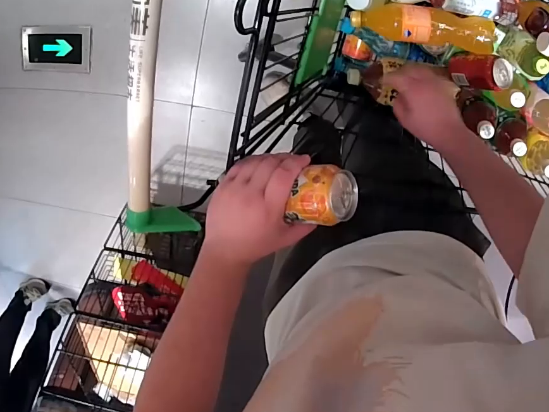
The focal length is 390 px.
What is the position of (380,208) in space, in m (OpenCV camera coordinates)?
(0.167, 0.000, 0.600)

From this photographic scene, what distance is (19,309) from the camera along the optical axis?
1.901 metres

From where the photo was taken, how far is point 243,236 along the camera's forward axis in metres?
0.410

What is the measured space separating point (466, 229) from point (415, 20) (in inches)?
13.99

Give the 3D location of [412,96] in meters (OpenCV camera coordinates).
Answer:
(0.200, -0.167, 0.531)

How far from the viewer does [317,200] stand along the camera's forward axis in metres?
0.390

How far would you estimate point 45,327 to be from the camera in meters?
1.964

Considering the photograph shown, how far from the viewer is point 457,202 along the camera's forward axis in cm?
57.7

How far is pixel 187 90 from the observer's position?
1315mm

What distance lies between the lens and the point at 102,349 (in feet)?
3.529

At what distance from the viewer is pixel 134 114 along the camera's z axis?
0.352m

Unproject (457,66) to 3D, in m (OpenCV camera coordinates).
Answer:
(0.329, -0.269, 0.625)

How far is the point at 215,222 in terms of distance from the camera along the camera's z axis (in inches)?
17.21
